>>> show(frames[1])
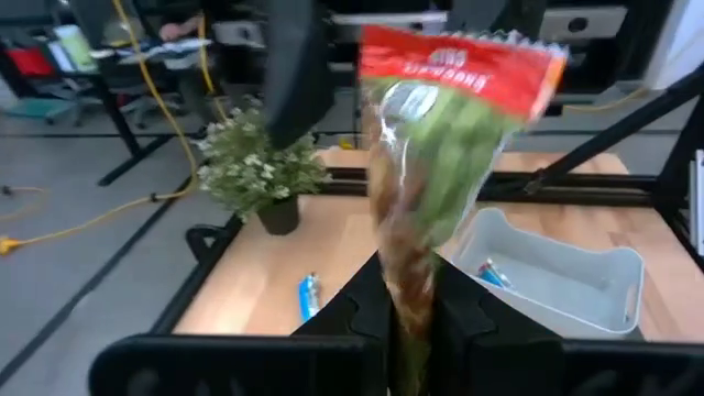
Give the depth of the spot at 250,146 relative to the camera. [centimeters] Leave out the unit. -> 51.5
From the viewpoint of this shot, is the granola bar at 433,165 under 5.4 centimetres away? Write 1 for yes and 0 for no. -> 0
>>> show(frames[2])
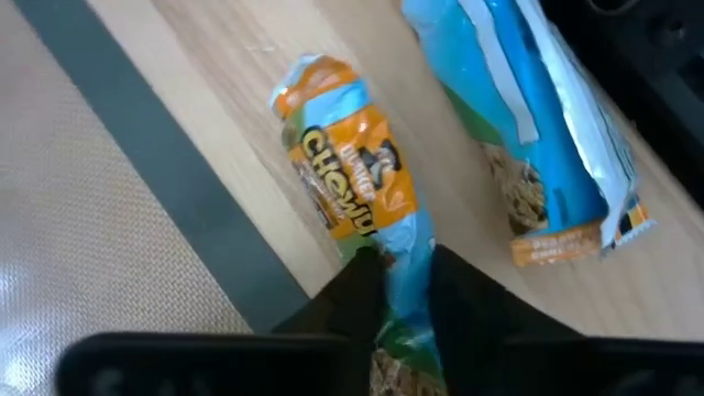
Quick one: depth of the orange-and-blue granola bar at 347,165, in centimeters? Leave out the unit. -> 9.1
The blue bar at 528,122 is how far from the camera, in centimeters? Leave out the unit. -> 7.9
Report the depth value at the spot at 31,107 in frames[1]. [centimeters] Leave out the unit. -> 410.9
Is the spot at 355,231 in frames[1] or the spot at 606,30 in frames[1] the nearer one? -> spot at 606,30 in frames[1]
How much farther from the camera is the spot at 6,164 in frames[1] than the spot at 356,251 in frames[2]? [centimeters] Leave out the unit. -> 303.1
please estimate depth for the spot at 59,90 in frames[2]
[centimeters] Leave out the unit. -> 13.3
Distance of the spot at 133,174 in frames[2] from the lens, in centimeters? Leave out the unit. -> 12.8
